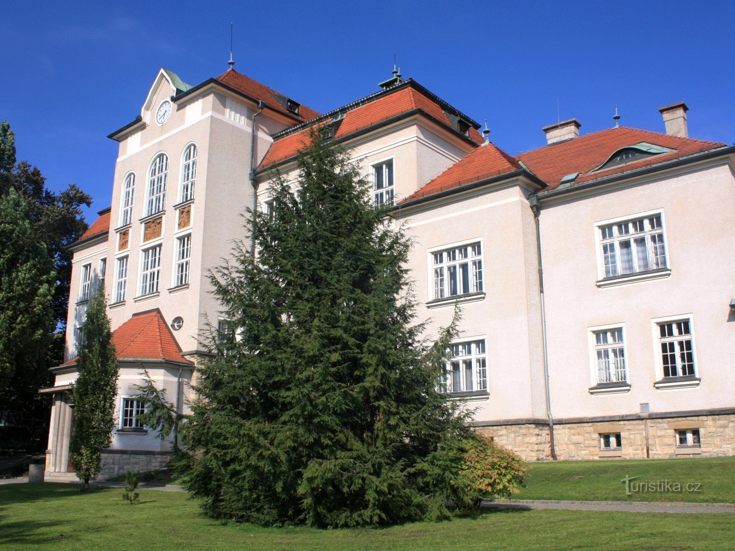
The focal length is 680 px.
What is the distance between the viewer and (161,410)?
40.0 ft

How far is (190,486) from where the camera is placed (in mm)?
11943

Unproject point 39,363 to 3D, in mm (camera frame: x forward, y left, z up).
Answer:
(31730, 15317, -4093)

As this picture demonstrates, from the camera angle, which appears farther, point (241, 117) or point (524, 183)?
point (241, 117)

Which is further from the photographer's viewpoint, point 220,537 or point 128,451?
point 128,451

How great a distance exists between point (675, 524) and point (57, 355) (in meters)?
37.3

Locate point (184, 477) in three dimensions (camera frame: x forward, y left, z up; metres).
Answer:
(11.96, 3.21, -3.54)

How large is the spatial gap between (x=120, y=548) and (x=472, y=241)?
14.6 metres

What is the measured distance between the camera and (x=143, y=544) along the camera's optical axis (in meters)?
9.75

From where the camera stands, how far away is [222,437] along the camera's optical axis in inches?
454

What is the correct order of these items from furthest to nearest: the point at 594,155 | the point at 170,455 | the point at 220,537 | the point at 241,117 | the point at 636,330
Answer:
the point at 241,117
the point at 594,155
the point at 636,330
the point at 170,455
the point at 220,537

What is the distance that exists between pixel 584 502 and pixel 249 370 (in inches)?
247

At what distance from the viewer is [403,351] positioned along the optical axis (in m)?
12.2

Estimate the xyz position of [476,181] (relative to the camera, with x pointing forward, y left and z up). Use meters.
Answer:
(21.57, -3.46, 2.99)

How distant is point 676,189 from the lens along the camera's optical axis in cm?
1847

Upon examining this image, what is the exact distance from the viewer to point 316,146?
13770mm

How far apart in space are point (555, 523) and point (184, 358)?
1890 cm

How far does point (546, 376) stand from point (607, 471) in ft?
18.5

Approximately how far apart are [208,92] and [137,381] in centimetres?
1240

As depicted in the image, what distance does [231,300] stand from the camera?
1257 cm

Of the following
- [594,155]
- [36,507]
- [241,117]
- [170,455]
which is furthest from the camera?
[241,117]

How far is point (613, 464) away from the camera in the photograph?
612 inches
